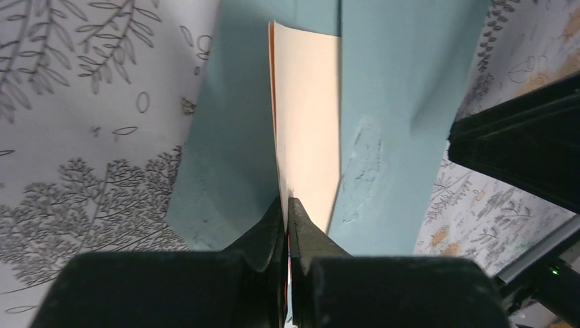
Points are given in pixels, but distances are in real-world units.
The direct distance between the point at (366, 85) and the point at (468, 26) works out to three inches.
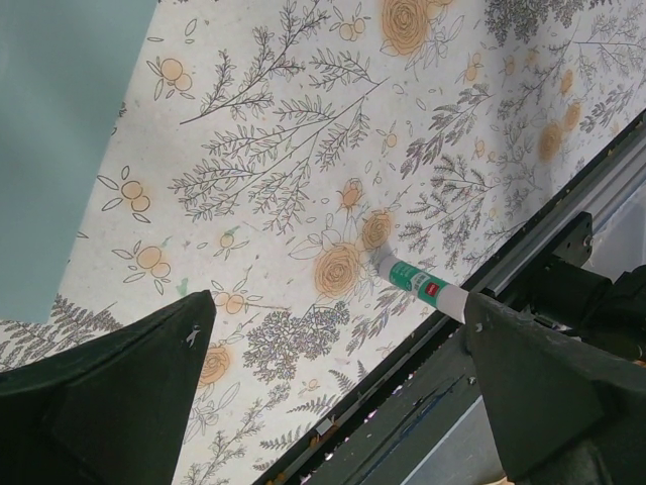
The direct distance between the point at (31, 64) and the point at (233, 260) works out to five inches.
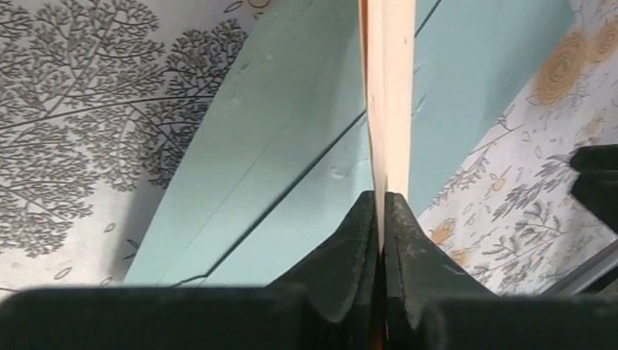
The direct distance between the point at (270, 146) and the point at (201, 330) works out to seven inches.
